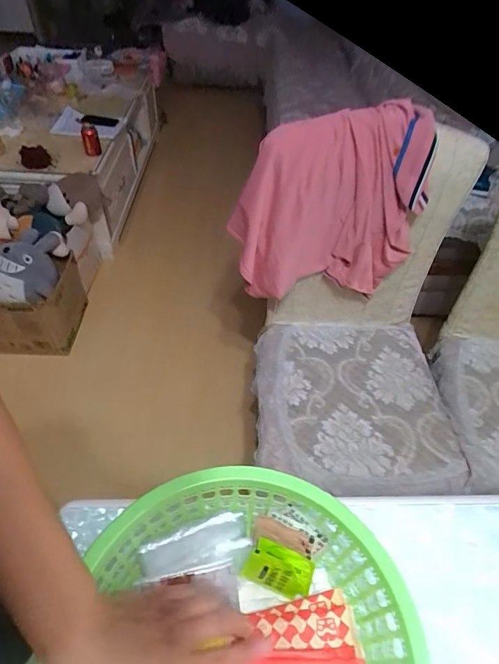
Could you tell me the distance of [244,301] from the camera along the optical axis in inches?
76.25

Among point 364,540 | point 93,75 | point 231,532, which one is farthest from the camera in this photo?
point 93,75

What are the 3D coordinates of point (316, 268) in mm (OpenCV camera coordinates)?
(163, -155, 1024)

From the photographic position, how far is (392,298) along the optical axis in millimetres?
1125

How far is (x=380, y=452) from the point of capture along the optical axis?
92.3cm

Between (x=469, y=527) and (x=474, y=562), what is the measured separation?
4.0 centimetres

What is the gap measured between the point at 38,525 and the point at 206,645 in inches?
6.85

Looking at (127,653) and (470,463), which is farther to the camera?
(470,463)

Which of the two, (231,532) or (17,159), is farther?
(17,159)

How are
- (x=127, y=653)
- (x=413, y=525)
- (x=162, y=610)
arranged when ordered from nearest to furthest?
(x=127, y=653) → (x=162, y=610) → (x=413, y=525)

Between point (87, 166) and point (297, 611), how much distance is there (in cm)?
172.5

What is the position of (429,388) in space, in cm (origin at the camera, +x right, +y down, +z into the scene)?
(44.9, 14.0, 105.1)

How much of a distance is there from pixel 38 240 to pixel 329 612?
1.467 meters

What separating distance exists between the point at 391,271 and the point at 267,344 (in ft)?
1.215

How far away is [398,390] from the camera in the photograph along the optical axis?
1037mm

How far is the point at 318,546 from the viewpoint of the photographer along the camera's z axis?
47.3cm

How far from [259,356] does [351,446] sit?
0.343 meters

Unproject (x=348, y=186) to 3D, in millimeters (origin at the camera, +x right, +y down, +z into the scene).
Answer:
(215, -315, 913)

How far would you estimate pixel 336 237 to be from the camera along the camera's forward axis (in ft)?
3.252

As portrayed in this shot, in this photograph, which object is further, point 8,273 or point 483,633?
point 8,273

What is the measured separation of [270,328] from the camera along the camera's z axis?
3.847ft

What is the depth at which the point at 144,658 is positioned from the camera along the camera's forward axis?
33.5cm

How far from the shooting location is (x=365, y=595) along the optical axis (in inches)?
17.10
